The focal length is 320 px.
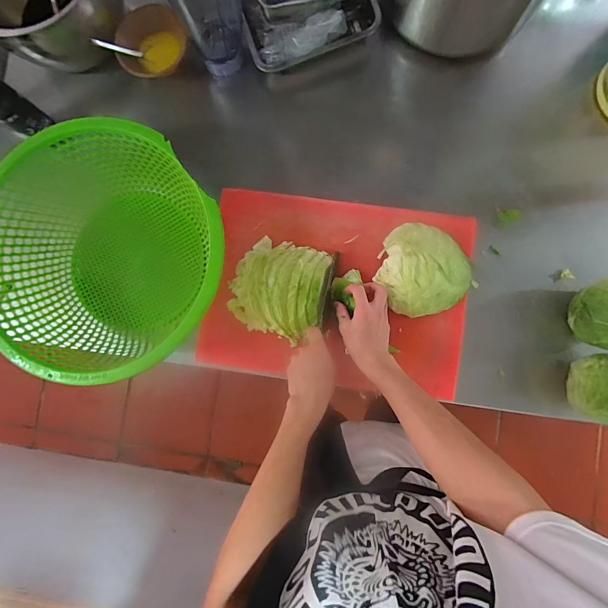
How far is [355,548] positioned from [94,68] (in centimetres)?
105.2

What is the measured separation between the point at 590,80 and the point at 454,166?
282 mm

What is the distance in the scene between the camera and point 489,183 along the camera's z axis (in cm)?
62.7

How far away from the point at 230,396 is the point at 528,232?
1.344m

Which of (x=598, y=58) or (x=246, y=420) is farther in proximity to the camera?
(x=246, y=420)

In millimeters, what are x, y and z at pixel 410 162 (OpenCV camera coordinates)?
(274, -366, 812)

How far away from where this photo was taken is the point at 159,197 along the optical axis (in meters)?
0.667

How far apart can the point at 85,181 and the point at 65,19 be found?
0.305m

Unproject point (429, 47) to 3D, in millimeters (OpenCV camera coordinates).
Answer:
(267, -547, 666)

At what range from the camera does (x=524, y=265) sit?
0.633 m

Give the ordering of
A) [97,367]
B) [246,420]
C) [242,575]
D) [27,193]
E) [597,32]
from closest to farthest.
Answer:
1. [242,575]
2. [97,367]
3. [27,193]
4. [597,32]
5. [246,420]

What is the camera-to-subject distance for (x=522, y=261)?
63.2 cm

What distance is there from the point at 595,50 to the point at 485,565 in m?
0.957

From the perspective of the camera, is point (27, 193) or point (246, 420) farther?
point (246, 420)

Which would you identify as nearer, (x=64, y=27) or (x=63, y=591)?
(x=64, y=27)

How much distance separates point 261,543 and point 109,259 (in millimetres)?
621

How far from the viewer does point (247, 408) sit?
152.5 centimetres

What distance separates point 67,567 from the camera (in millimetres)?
1010

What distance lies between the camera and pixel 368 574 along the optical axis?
294 mm

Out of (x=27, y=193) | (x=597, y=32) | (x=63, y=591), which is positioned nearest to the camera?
(x=27, y=193)

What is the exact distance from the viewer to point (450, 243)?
54.2 centimetres

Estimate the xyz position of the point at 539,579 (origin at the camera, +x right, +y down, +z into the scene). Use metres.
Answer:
(0.176, 0.205, 0.247)

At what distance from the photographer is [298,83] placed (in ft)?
2.408
